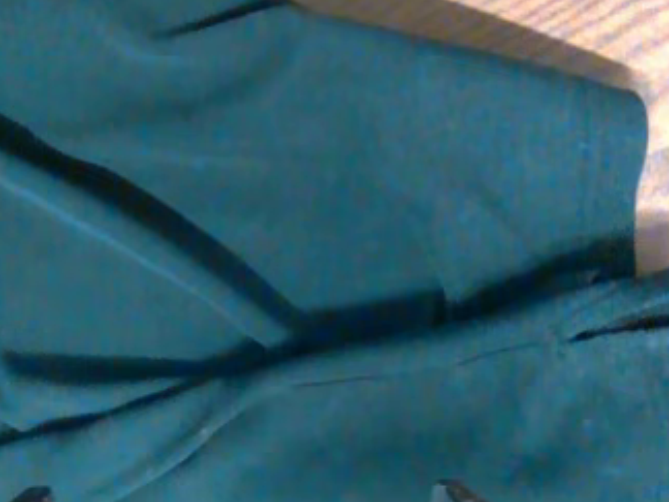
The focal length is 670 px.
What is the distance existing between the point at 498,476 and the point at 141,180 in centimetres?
20.1

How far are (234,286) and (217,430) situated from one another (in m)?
0.071

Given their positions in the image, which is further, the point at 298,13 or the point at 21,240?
the point at 21,240

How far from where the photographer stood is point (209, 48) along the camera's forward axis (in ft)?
0.936

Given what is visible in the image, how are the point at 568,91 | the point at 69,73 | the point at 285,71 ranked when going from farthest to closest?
1. the point at 69,73
2. the point at 285,71
3. the point at 568,91

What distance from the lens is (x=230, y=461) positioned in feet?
1.024

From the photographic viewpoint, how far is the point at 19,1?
30.0 cm

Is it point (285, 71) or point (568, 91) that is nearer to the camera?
point (568, 91)

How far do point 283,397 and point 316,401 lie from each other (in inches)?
0.61

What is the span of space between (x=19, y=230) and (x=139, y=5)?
12.4 cm

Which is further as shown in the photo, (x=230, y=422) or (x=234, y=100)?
(x=230, y=422)

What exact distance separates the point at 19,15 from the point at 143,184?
9.9cm

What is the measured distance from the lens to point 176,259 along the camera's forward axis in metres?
0.303

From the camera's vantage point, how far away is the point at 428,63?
10.28 inches

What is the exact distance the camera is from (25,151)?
1.017 ft

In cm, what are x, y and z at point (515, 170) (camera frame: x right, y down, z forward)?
(6.6, -3.0, 26.6)

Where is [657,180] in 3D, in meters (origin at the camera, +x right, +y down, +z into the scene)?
(0.116, -0.025, 0.264)

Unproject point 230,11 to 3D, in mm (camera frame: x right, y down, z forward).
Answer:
(-44, -99, 280)

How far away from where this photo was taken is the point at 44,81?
0.303 m

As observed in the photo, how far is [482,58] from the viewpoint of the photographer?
256 millimetres

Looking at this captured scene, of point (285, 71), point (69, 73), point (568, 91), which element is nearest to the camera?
point (568, 91)

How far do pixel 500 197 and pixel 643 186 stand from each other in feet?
0.162

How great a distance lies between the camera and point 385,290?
28.8 centimetres
